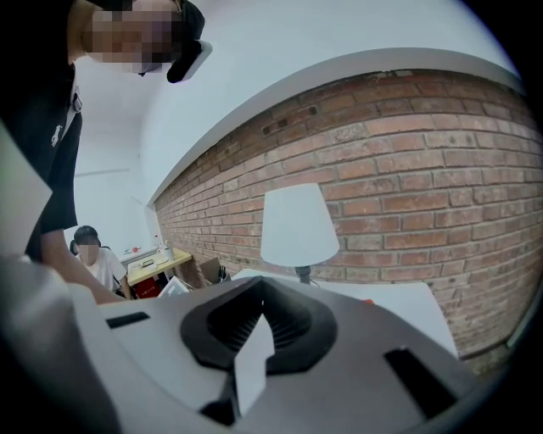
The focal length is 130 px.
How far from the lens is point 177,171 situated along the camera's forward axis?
767 mm

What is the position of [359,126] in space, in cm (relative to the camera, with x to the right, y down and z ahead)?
(27.1, -27.3, 29.7)

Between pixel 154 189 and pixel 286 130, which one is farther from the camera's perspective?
pixel 154 189

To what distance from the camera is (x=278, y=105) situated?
40.6 cm

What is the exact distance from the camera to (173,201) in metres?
1.094

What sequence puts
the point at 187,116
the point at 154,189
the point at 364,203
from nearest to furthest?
the point at 364,203 < the point at 187,116 < the point at 154,189

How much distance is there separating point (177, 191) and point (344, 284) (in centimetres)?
133.1

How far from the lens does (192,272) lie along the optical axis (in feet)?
3.878

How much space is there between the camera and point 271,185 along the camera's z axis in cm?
49.8

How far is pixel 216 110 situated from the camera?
39.5 cm

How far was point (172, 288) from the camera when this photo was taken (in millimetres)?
186

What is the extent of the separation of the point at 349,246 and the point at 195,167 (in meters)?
0.961

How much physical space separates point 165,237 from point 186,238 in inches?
36.24

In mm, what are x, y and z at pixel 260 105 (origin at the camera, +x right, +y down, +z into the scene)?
(-34, -382, 361)

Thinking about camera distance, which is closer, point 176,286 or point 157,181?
point 176,286

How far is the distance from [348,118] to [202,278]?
145.9cm

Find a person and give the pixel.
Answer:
(90,254)

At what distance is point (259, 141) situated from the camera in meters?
0.487
